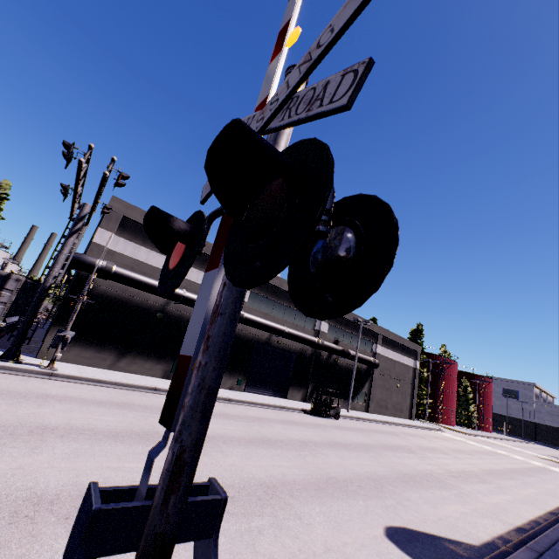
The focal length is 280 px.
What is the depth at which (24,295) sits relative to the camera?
19.4 m

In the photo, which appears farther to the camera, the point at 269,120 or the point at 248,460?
the point at 248,460

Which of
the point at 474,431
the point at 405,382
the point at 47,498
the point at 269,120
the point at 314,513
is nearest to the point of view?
the point at 269,120

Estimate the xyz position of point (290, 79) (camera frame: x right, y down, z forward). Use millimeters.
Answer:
(78, -1431, 2004)

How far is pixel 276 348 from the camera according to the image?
2705 cm

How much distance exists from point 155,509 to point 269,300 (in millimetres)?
25419

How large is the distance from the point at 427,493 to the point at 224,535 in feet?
29.3

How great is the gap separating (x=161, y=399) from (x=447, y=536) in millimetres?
12921

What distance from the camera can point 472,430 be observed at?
189ft

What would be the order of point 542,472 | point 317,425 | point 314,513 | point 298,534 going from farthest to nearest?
point 542,472 → point 317,425 → point 314,513 → point 298,534

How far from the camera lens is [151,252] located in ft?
66.9

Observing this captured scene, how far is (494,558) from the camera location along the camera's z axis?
6.50 meters

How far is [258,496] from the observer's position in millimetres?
6789

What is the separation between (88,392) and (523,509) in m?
18.8

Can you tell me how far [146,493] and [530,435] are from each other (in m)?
114

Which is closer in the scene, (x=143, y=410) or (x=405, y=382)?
(x=143, y=410)

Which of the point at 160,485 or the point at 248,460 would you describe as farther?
the point at 248,460

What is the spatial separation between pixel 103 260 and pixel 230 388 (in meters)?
13.7

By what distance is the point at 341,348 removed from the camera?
99.9 feet

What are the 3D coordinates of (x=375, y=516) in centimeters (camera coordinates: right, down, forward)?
(249, 618, 729)

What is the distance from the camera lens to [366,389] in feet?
114

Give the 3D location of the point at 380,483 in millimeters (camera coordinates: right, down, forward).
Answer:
(3621, 7320, 10031)

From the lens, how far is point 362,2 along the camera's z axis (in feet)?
5.17
